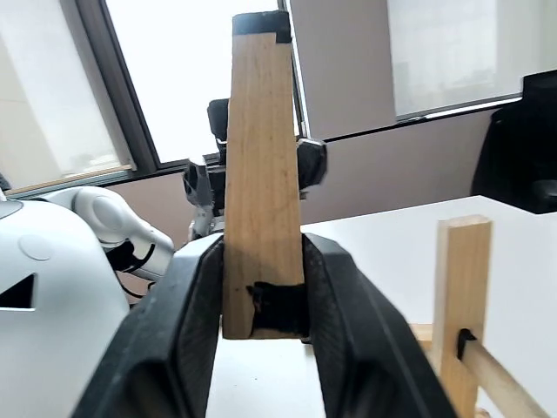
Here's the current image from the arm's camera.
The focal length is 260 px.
what depth is the surface at (378,305) at
[millimetres]
63

is the surface at (204,319) further away than 100 millimeters from cam
no

distance camera the surface at (287,281)
[millimetres]
90

Need the farther of the surface at (460,374) and the surface at (550,207) from the camera.
surface at (550,207)

